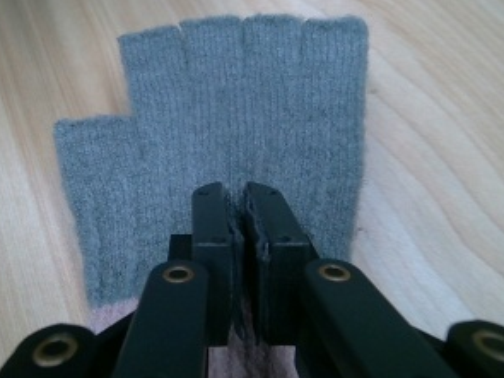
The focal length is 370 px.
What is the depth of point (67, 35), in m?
0.18
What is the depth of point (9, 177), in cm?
16.2
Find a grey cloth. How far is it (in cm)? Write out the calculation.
Location: (246, 86)
Edges: (64, 179), (361, 120)
Apparent span = √((361 − 64)² + (179 − 120)²) = 303 px
Actual span ≈ 9.8 cm
Depth = focal length × actual span / apparent span = 370 × 9.8 / 303 = 12.0 cm
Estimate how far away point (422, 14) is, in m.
0.17
